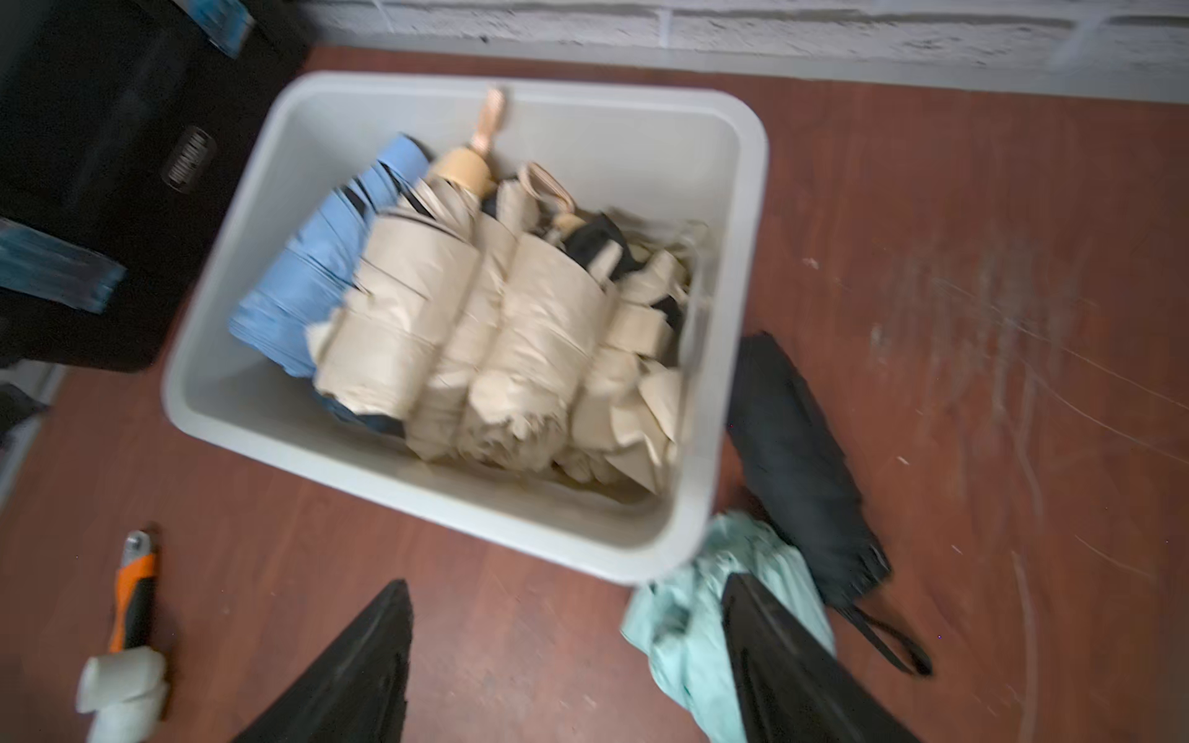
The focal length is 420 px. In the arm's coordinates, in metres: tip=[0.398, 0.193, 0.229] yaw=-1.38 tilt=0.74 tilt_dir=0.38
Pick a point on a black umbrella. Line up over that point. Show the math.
Black umbrella: pixel (798, 451)
Spot straight below the gripper: (608, 550)
Error right in the picture ≈ 0.106 m
Error up in the picture ≈ 0.042 m
Picture right, in the arm's axes = (cos(yaw), sin(yaw)) = (cos(-1.38), sin(-1.38)) = (0.190, -0.982)
Picture up, in the arm's axes = (-sin(yaw), cos(yaw)) = (0.982, 0.190)
Move = error right × picture right + error up × picture up = 0.106 × (0.190, -0.982) + 0.042 × (0.982, 0.190) = (0.061, -0.096) m
New position = tip + move = (0.398, 0.193) + (0.061, -0.096) = (0.459, 0.097) m
Length of the move = √(0.061² + (-0.096)²) = 0.114 m
Lined up already (within 0.02 m)? 0.114 ≥ 0.02, so no
